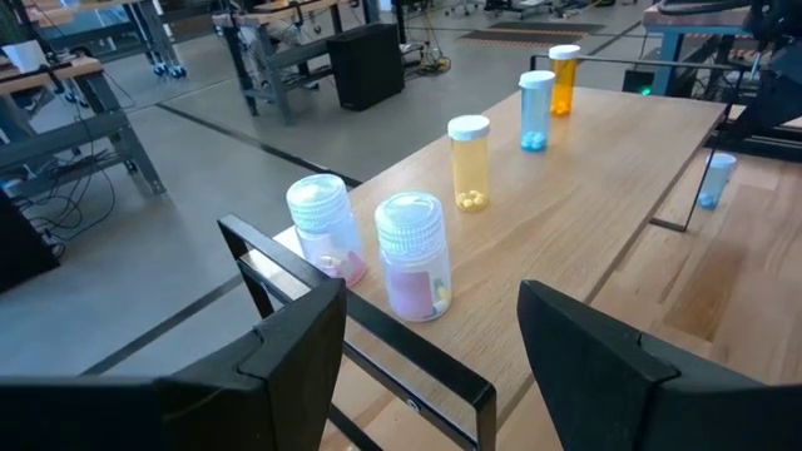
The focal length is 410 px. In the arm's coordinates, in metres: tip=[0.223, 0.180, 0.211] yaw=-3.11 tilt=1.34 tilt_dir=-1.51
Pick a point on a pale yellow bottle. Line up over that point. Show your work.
Pale yellow bottle: at (469, 127)
Going straight down, the gripper lands at: (453, 406)
Error right in the picture ≈ 0.029 m
Error up in the picture ≈ 0.172 m
Picture right, in the arm's axes = (cos(yaw), sin(yaw)) = (cos(-3.11), sin(-3.11)) = (-1.000, -0.032)
Picture up, in the arm's axes = (-sin(yaw), cos(yaw)) = (0.032, -1.000)
Move = error right × picture right + error up × picture up = 0.029 × (-1.000, -0.032) + 0.172 × (0.032, -1.000) = (-0.023, -0.173) m
Target = tip + move = (0.223, 0.180) + (-0.023, -0.173) = (0.200, 0.007) m
Length of the move = √((-0.023)² + (-0.173)²) = 0.175 m
Lined up to begin with (within 0.02 m)? 0.175 ≥ 0.02, so no
